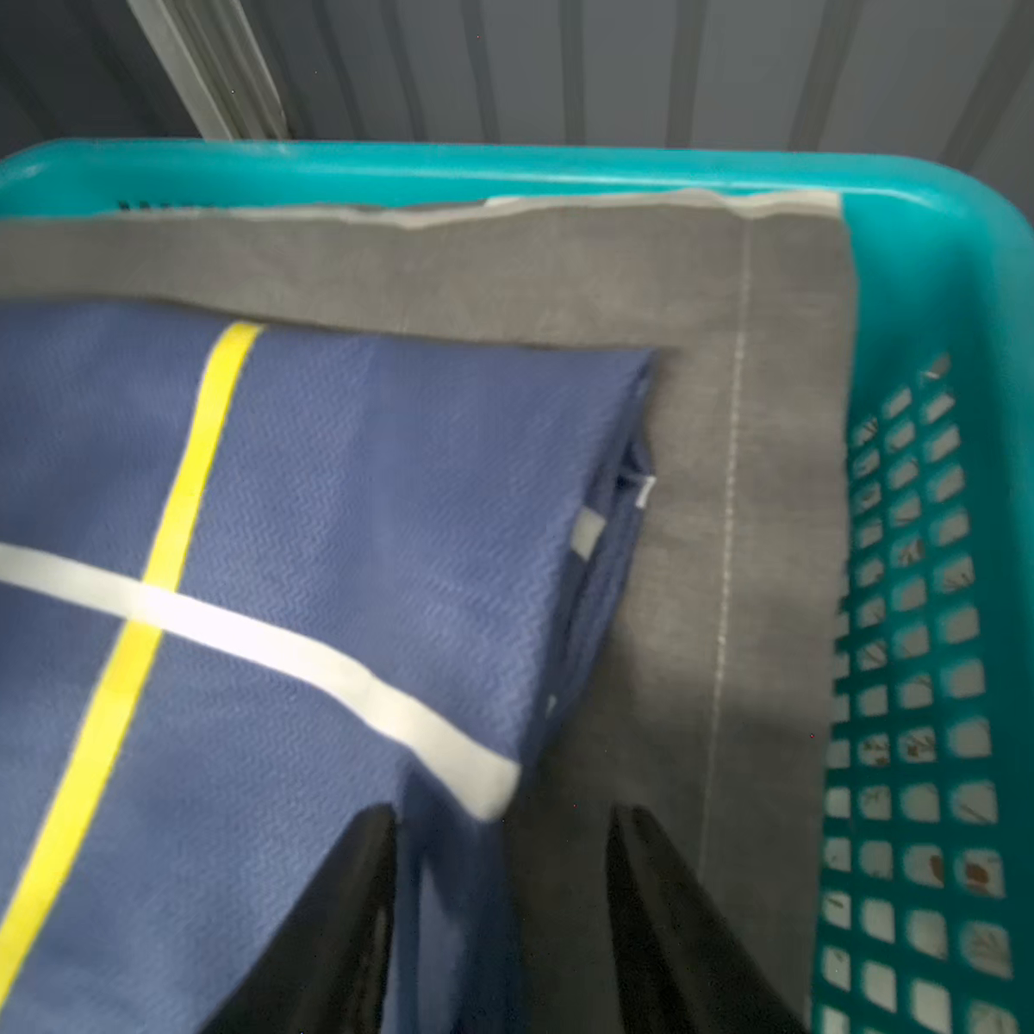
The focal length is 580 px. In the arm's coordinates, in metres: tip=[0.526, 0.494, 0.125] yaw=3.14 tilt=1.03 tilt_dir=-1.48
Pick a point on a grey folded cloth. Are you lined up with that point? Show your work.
Grey folded cloth: pixel (421, 267)
Where the gripper would land if lowered straight down: (517, 841)
Gap right in the picture ≈ -0.023 m
Gap up in the picture ≈ 0.118 m
Picture right, in the arm's axes = (cos(yaw), sin(yaw)) = (cos(3.14), sin(3.14)) = (-1.000, 0.002)
Picture up, in the arm's axes = (-sin(yaw), cos(yaw)) = (-0.002, -1.000)
Move = gap right * picture right + gap up * picture up = -0.023 * (-1.000, 0.002) + 0.118 * (-0.002, -1.000) = (0.023, -0.118) m
Goal = tip + move = (0.526, 0.494) + (0.023, -0.118) = (0.549, 0.376) m
Length of the move = sqrt(0.023^2 + (-0.118)^2) = 0.120 m
Lined up (within 0.02 m)? 0.120 >= 0.02, so no
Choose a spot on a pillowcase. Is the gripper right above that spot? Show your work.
Pillowcase: pixel (242, 537)
Where the gripper would land if lowered straight down: (517, 841)
Gap right in the picture ≈ -0.055 m
Gap up in the picture ≈ 0.050 m
Picture right, in the arm's axes = (cos(yaw), sin(yaw)) = (cos(3.14), sin(3.14)) = (-1.000, 0.002)
Picture up, in the arm's axes = (-sin(yaw), cos(yaw)) = (-0.002, -1.000)
Move = gap right * picture right + gap up * picture up = -0.055 * (-1.000, 0.002) + 0.050 * (-0.002, -1.000) = (0.055, -0.050) m
Goal = tip + move = (0.526, 0.494) + (0.055, -0.050) = (0.581, 0.444) m
Length of the move = sqrt(0.055^2 + (-0.050)^2) = 0.074 m
Lined up (within 0.02 m)? 0.074 >= 0.02, so no
